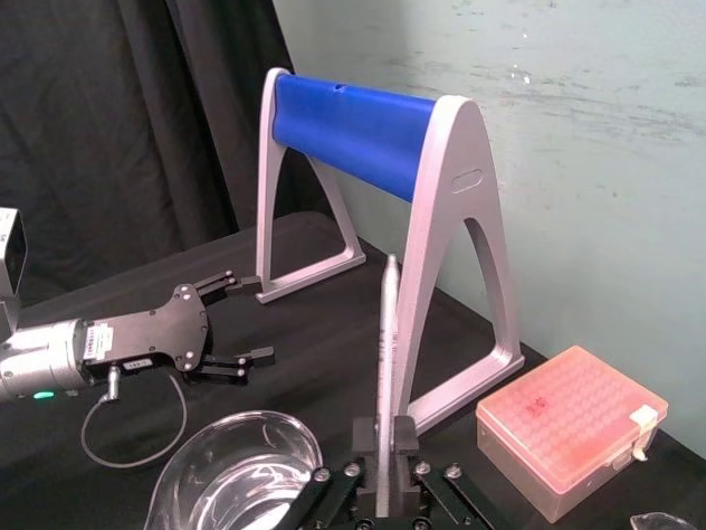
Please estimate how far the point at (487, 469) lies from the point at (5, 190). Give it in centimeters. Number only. 124.5
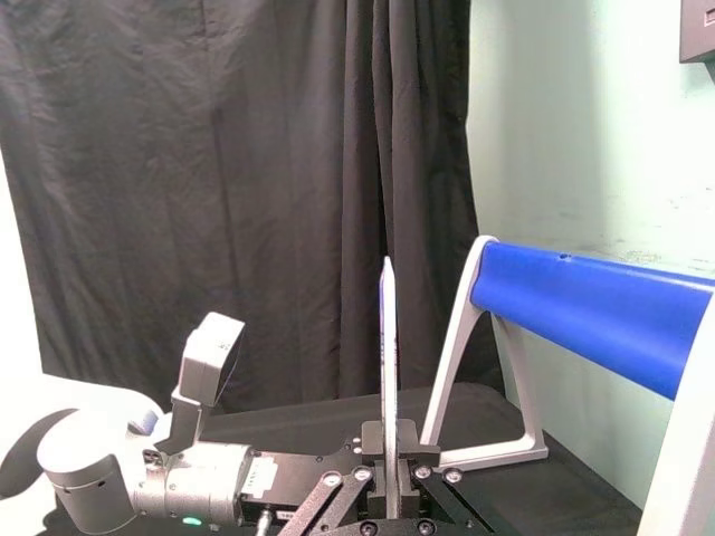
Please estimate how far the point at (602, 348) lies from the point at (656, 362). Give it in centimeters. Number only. 4.1
